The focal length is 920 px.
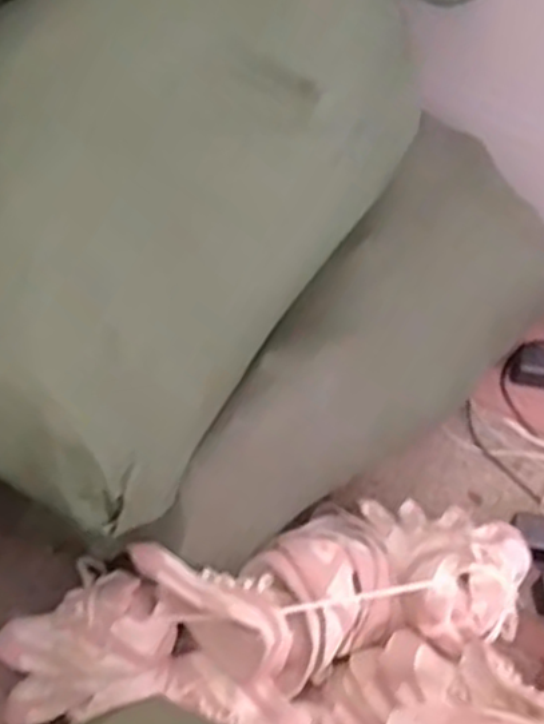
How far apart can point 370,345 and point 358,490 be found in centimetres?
26.8

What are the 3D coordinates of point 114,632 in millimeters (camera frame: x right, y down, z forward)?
(-192, 330, 1084)

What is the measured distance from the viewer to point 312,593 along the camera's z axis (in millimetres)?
1176

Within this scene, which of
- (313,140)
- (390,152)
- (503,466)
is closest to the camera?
(313,140)

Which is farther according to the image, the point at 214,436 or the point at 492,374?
the point at 492,374

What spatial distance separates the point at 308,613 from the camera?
3.849ft

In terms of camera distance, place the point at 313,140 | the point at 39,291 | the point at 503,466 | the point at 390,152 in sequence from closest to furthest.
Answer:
the point at 39,291 < the point at 313,140 < the point at 390,152 < the point at 503,466

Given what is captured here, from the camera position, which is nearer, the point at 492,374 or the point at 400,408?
the point at 400,408

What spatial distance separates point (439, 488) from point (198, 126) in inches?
27.11

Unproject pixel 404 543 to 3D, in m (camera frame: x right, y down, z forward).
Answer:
(0.183, 0.251, 1.266)

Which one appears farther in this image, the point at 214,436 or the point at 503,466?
the point at 503,466

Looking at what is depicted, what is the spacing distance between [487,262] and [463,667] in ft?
1.77

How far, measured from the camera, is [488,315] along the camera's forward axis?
4.361 ft

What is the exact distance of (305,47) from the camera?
1128mm

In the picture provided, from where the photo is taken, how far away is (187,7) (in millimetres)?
1125

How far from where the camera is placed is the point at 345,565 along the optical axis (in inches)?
47.77

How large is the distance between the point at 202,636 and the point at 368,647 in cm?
23.1

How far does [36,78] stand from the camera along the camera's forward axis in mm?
1066

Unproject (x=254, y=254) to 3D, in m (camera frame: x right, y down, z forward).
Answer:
(-0.022, -0.127, 1.132)

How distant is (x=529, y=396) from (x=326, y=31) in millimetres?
732

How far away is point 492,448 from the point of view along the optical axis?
152.6 centimetres

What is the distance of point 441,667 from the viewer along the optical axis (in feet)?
3.86

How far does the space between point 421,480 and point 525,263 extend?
0.37 metres
